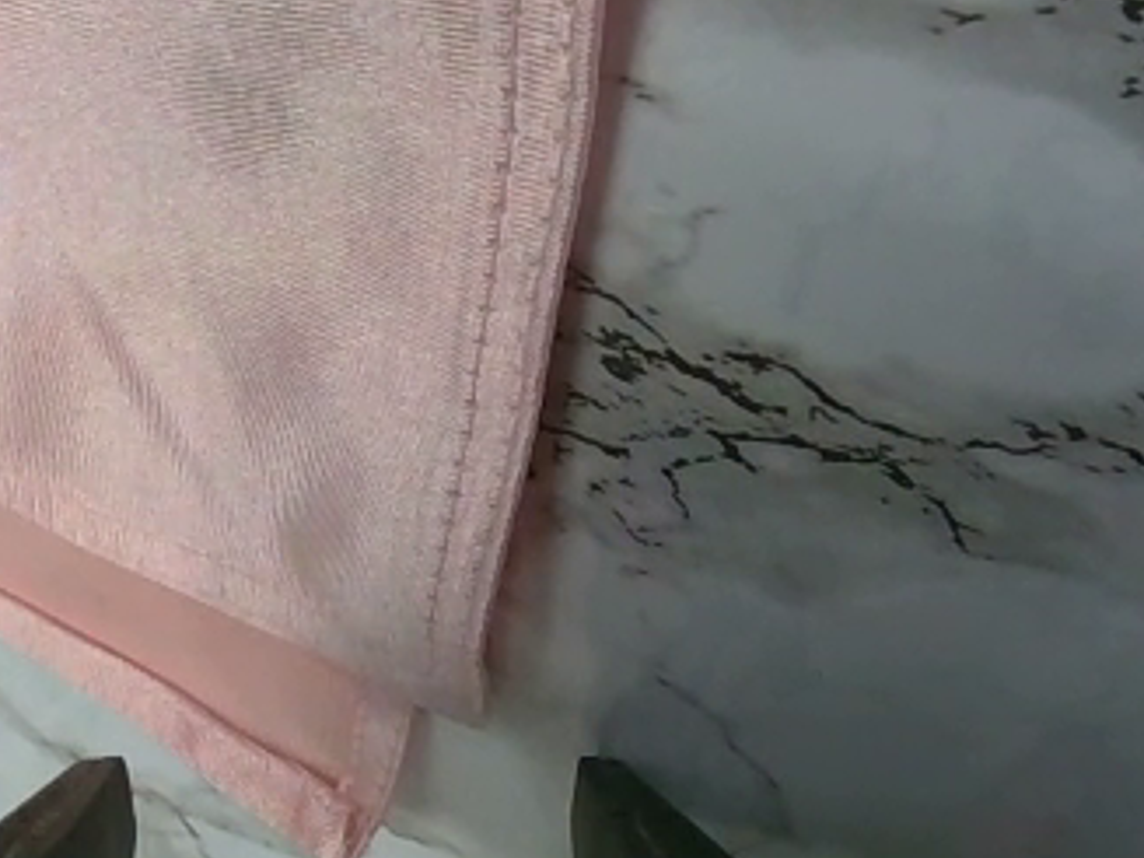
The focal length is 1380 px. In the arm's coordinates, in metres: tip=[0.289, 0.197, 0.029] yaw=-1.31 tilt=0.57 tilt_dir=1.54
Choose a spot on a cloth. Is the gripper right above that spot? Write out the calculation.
Cloth: at (40, 166)
Spot straight below the gripper: (414, 712)
Gap right in the image ≈ -0.043 m
Gap up in the image ≈ 0.057 m
Image right, in the arm's axes = (cos(yaw), sin(yaw)) = (cos(-1.31), sin(-1.31)) = (0.258, -0.966)
Image up, in the arm's axes = (-sin(yaw), cos(yaw)) = (0.966, 0.258)
Move = gap right × image right + gap up × image up = -0.043 × (0.258, -0.966) + 0.057 × (0.966, 0.258) = (0.044, 0.056) m
Goal = tip + move = (0.289, 0.197) + (0.044, 0.056) = (0.333, 0.253) m
Length of the move = √(0.044² + 0.056²) = 0.071 m
Lined up (within 0.02 m)? 0.071 ≥ 0.02, so no
